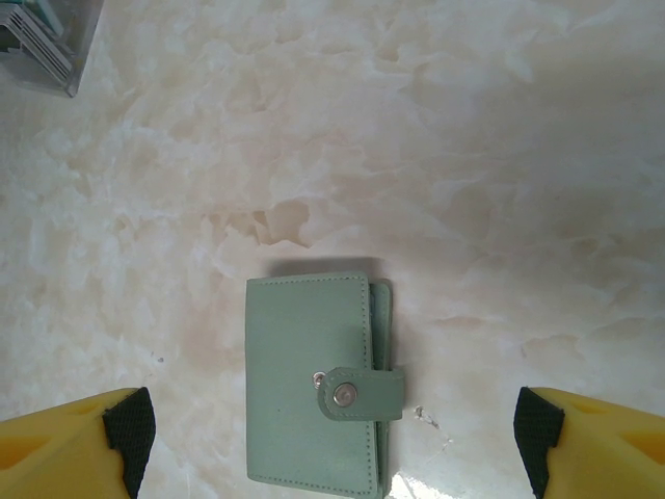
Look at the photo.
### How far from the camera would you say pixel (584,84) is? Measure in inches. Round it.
7

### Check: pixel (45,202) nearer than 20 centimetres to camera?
No.

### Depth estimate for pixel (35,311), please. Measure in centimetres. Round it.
35

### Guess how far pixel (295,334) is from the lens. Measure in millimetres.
206

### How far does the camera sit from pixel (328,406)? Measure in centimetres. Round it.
17

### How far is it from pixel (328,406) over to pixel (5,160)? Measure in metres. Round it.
0.44

